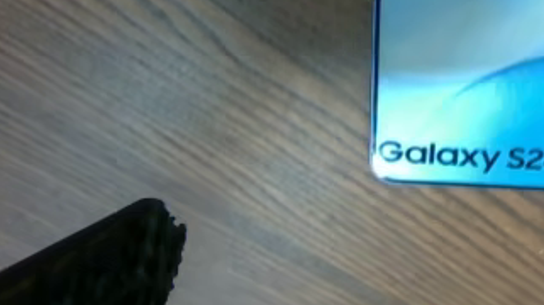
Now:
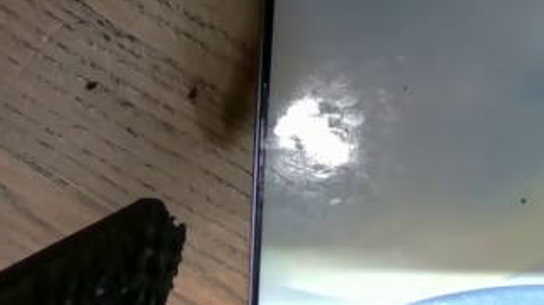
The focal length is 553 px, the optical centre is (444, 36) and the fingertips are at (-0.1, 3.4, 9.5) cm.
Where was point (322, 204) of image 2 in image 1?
[409, 15]
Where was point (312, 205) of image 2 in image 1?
[408, 11]
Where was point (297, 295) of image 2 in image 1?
[403, 86]
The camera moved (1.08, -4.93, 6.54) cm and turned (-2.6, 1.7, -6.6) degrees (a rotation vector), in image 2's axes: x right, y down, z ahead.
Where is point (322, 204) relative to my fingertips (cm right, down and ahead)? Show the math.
Match in image 1: (409, 15)
Lens distortion: small
With the camera's turn undone = (409, 15) rotated by (2.6, -1.7, 6.6) degrees = (397, -15)
Disparity in y = -15 - 204 = -219 px
Pixels from centre = -15 - 36 = -51 px
Depth = (focal length * move down - pixels from centre * move ahead) / disparity = (553 * (-4.93) - (-51) * 6.54) / (-219) = (-2726.29 - (-333.54)) / (-219) = -2392.75 / (-219) = 10.9 cm
Right of the camera = (x - centre x) * depth / focal length = (322 - 444) * 10.9 / 553 = -2.4 cm
Down from the camera = (y - centre y) * depth / focal length = (204 - 36) * 10.9 / 553 = 3.3 cm
Offset = (right, down, depth) - fingertips = (-2.4, 3.3, 10.9) - (-0.1, 3.4, 9.5) = (-2.3, -0.1, 1.4) cm
Is that point where the fingertips would close? maybe
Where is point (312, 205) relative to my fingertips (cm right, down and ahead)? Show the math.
Match in image 1: (408, 11)
Lens distortion: small
With the camera's turn undone = (408, 11) rotated by (2.6, -1.7, 6.6) degrees = (396, -19)
Disparity in y = -19 - 205 = -224 px
Pixels from centre = -19 - 36 = -55 px
Depth = (focal length * move down - pixels from centre * move ahead) / disparity = (553 * (-4.93) - (-55) * 6.54) / (-224) = (-2726.29 - (-359.7)) / (-224) = -2366.59 / (-224) = 10.6 cm
Right of the camera = (x - centre x) * depth / focal length = (312 - 444) * 10.6 / 553 = -2.5 cm
Down from the camera = (y - centre y) * depth / focal length = (205 - 36) * 10.6 / 553 = 3.2 cm
Offset = (right, down, depth) - fingertips = (-2.5, 3.2, 10.6) - (-0.1, 3.4, 9.5) = (-2.4, -0.2, 1.1) cm
Is that point where the fingertips would close? maybe
